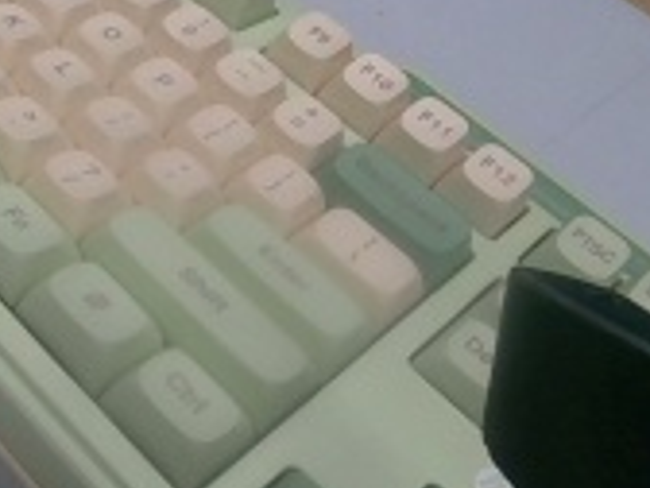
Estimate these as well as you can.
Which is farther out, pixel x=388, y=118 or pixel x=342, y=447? Pixel x=388, y=118.
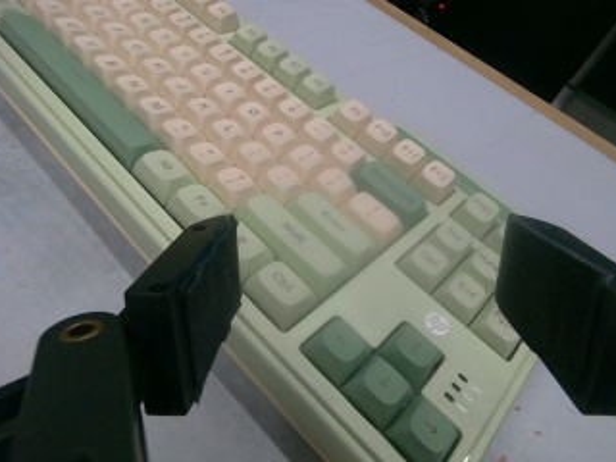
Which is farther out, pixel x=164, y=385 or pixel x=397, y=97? Pixel x=397, y=97.
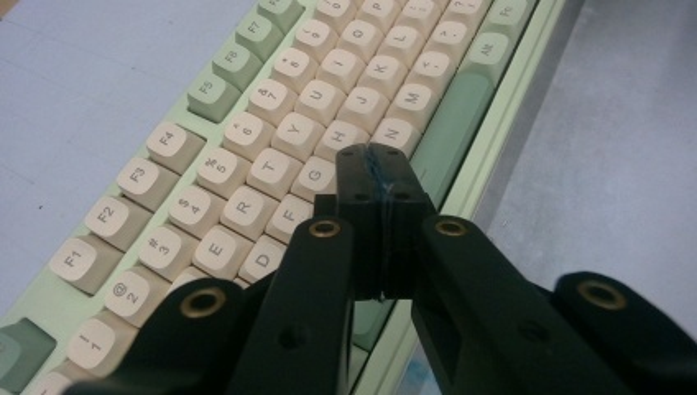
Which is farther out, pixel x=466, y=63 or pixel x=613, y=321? Pixel x=466, y=63.
